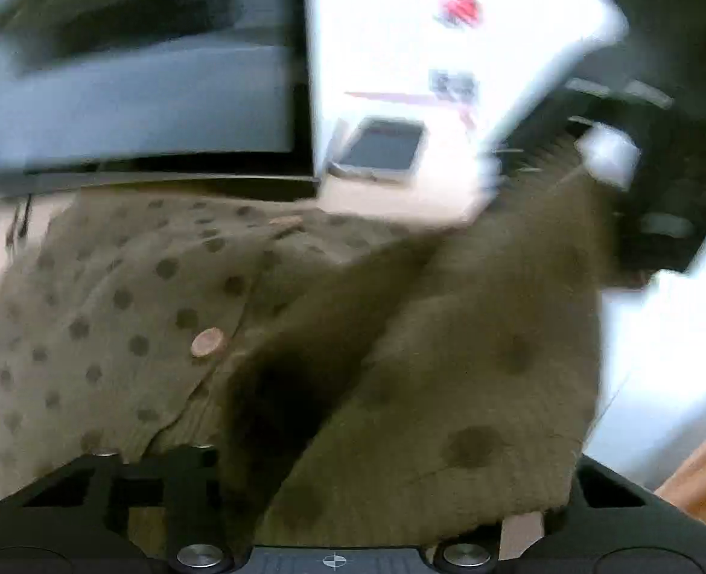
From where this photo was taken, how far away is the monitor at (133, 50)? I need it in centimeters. 30.7 centimeters
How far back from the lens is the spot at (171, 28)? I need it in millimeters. 296 millimeters
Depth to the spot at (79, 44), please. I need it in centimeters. 30.1 centimeters
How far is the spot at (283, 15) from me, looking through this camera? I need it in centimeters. 28.8 centimeters
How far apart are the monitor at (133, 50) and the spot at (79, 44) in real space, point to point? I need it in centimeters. 5.8 centimeters
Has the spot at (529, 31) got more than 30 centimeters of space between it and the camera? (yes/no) Yes
